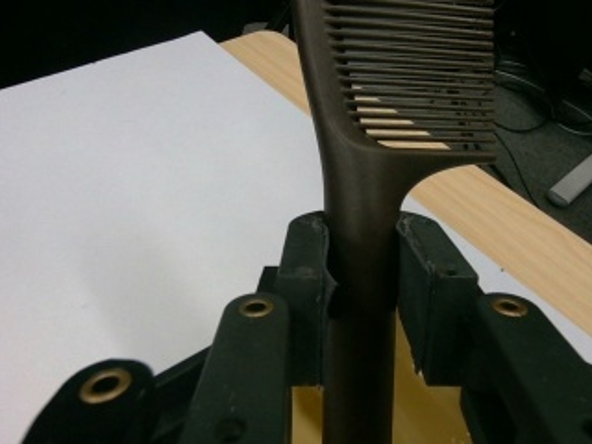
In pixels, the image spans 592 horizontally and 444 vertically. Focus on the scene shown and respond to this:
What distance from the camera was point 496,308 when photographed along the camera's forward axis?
0.064 metres

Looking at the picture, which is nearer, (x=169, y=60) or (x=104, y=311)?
(x=104, y=311)

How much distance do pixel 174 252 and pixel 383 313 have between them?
8.40 inches

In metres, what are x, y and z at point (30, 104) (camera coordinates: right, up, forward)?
(-0.229, 0.102, 0.365)

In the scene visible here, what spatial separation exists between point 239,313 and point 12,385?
222mm

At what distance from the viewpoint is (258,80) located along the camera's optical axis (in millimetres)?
404

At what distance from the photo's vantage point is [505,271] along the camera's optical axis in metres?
0.288

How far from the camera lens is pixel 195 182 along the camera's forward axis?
0.316 metres

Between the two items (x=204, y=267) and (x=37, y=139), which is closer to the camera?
(x=204, y=267)

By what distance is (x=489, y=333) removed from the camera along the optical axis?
0.059m

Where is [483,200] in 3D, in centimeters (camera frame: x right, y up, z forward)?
(16.0, 1.8, 33.1)

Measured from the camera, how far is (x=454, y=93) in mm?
80

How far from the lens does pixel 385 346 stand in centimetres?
8.7

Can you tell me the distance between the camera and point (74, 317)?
0.809 feet

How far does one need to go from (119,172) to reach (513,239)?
31.3 cm

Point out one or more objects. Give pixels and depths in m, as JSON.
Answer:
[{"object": "dark brown comb", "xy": [380, 130], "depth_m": 0.079}, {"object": "cup", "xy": [407, 407], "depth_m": 0.209}]

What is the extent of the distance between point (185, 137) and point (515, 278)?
0.936 ft

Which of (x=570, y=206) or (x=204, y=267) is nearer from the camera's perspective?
(x=204, y=267)
